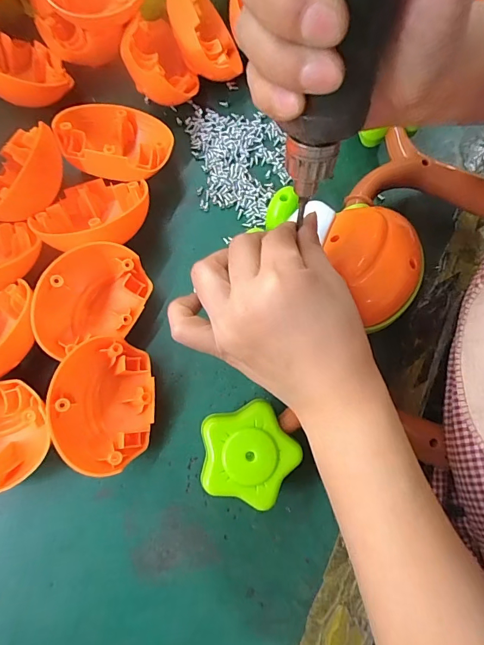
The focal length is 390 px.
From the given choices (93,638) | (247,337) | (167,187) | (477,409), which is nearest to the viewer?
(247,337)

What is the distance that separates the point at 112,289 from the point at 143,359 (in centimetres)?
6.6

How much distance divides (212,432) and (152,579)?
0.116 meters

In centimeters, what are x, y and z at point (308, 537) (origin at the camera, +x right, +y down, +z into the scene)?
(4.8, 15.6, 28.1)

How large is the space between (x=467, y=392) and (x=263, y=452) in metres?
0.133

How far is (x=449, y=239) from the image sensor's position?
343mm

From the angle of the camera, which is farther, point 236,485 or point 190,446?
point 190,446

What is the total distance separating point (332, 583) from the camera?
27.2 cm

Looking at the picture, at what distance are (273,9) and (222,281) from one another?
4.56 inches

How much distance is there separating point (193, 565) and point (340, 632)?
109mm

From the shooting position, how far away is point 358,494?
0.616ft

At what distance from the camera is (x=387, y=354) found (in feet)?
1.048

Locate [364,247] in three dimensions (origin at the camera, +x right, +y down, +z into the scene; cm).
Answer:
(8.2, -5.0, 25.8)

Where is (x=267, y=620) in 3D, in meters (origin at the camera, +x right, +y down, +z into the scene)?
(0.018, 0.205, 0.266)

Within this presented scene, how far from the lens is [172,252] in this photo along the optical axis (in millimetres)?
331

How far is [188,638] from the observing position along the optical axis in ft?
0.863

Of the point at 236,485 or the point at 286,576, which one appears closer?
the point at 236,485

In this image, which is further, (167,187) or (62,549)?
(167,187)

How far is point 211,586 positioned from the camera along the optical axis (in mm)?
270

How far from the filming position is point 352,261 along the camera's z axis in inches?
10.22

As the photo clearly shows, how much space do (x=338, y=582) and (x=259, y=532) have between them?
0.209 ft

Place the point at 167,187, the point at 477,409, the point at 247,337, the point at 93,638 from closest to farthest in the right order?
the point at 247,337
the point at 477,409
the point at 93,638
the point at 167,187

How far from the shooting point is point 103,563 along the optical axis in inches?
10.61
